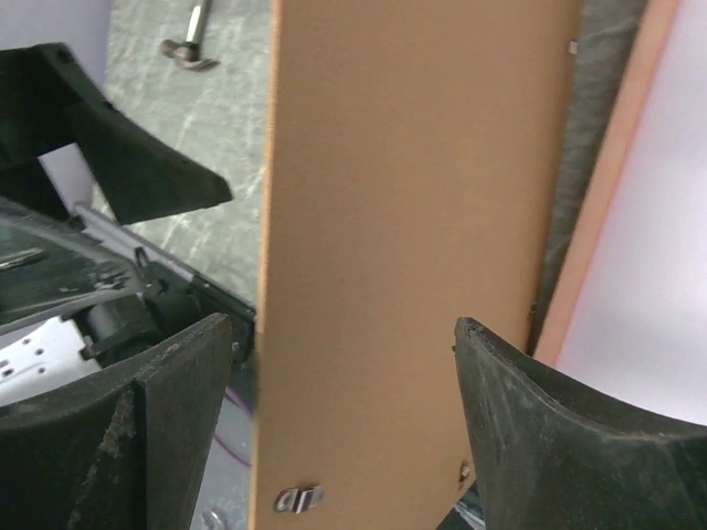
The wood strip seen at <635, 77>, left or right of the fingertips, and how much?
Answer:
Around 7.5 inches to the right.
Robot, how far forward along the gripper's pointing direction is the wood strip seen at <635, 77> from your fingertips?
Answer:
Around 8.7 inches forward.
